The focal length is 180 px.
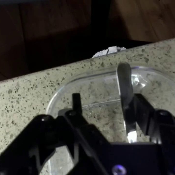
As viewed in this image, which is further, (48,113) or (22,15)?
(22,15)

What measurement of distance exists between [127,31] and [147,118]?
1.127 meters

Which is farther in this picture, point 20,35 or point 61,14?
point 61,14

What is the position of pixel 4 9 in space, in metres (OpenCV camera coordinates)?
(-0.389, -0.366, 0.812)

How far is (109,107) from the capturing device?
0.214 m

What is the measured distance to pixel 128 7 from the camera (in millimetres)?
1224

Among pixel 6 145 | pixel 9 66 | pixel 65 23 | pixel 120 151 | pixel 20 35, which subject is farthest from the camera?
pixel 65 23

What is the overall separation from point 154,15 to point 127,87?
1210 mm

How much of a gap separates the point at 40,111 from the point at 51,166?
6.3 cm

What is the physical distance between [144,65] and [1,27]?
2.207 feet

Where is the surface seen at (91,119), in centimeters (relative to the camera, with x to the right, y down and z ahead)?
(0.4, 3.8, 21.0)

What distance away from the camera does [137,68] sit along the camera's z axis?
228mm

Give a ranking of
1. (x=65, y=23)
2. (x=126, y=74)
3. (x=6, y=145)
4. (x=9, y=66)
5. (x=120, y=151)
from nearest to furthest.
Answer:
1. (x=120, y=151)
2. (x=126, y=74)
3. (x=6, y=145)
4. (x=9, y=66)
5. (x=65, y=23)

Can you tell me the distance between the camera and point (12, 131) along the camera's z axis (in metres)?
0.209

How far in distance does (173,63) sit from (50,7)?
3.861 feet

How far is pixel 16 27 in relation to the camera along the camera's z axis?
3.178 feet

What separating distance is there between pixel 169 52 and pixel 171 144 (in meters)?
0.174

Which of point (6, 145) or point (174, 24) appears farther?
point (174, 24)

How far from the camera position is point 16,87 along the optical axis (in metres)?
0.225

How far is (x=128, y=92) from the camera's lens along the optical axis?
0.164 meters

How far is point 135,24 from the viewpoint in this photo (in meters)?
1.188

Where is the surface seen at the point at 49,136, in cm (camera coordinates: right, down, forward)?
(-2.4, 3.1, 11.1)

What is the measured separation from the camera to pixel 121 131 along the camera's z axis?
0.674ft
